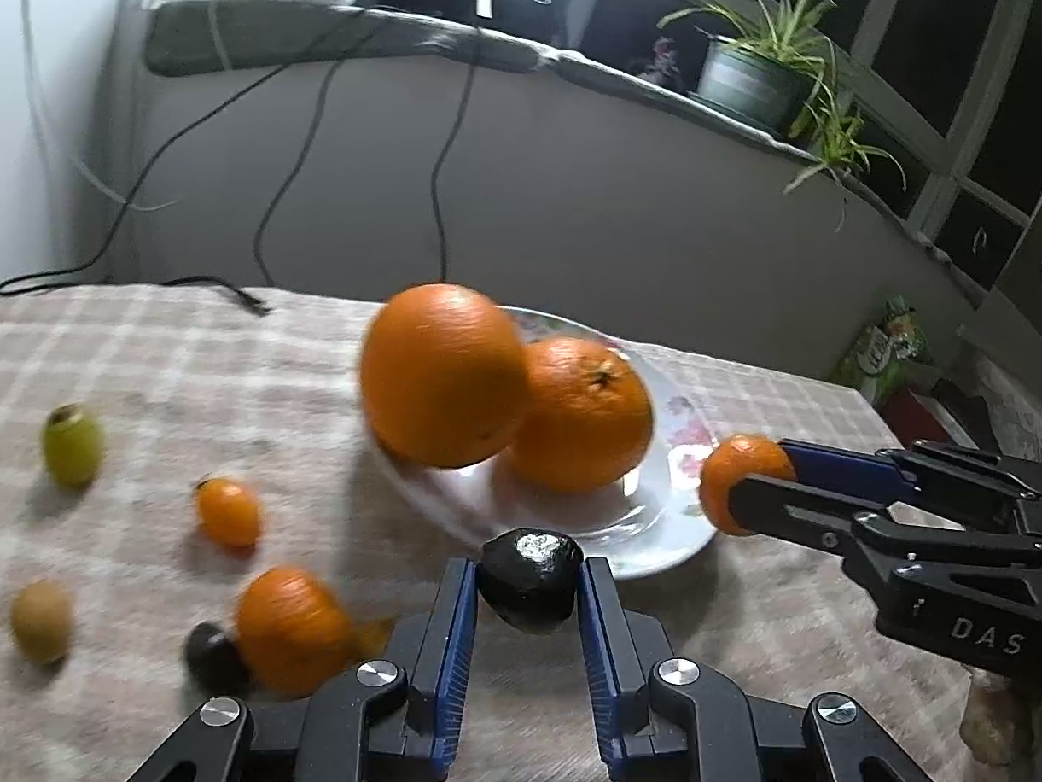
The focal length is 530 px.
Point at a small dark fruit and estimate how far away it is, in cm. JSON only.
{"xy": [532, 575], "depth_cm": 11.5}
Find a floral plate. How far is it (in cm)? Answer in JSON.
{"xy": [666, 537], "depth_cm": 21.9}
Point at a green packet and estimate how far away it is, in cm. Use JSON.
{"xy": [888, 349], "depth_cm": 78.7}
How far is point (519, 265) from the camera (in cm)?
62.7
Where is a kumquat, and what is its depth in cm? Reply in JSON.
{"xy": [229, 511], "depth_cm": 17.1}
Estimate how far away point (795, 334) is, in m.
0.826
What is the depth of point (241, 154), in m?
0.434
